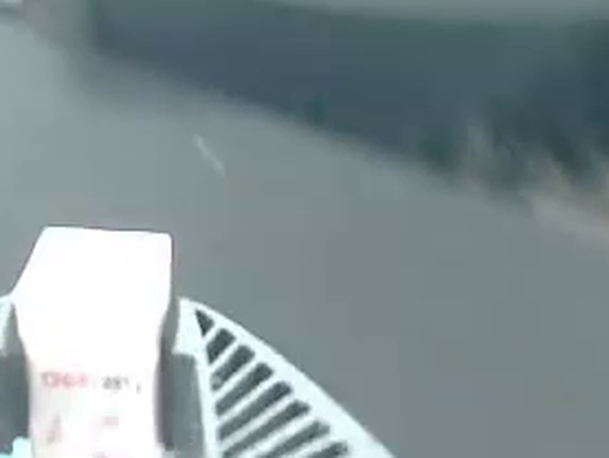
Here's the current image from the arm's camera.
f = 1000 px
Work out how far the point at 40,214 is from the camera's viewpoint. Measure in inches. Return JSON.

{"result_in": 19.1}

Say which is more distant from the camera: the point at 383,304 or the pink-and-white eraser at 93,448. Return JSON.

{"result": "point at 383,304"}

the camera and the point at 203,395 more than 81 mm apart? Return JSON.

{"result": true}

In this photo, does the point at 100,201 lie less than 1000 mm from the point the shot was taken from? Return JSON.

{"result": true}

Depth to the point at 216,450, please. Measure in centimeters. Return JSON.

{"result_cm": 10.2}

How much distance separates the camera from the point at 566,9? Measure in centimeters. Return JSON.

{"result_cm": 59.9}

